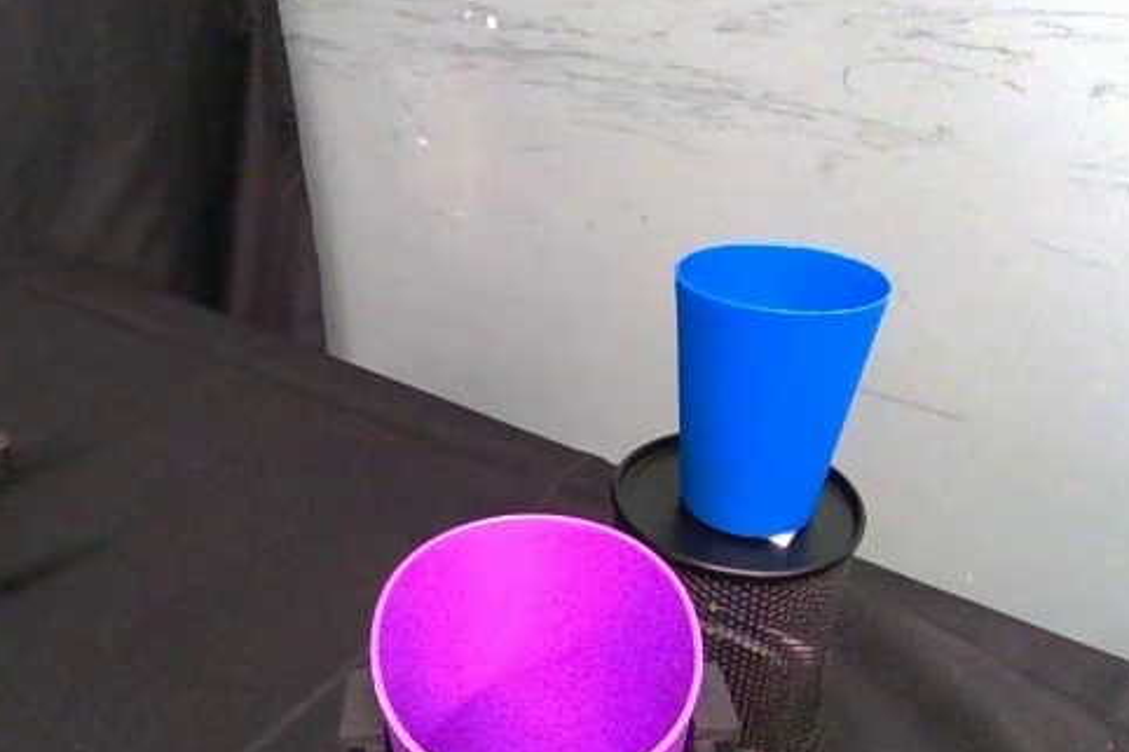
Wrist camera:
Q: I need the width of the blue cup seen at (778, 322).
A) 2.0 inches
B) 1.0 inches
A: A
